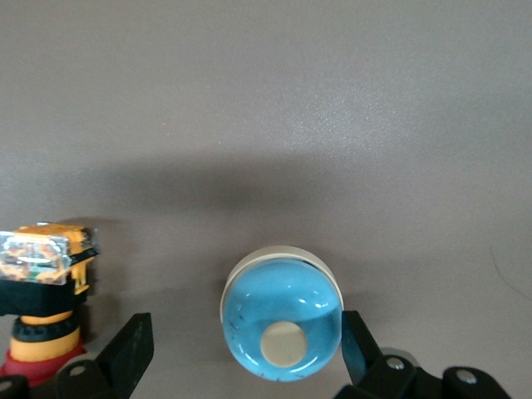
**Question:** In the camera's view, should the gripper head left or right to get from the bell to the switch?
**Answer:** left

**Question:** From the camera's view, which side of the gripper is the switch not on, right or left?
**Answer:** right

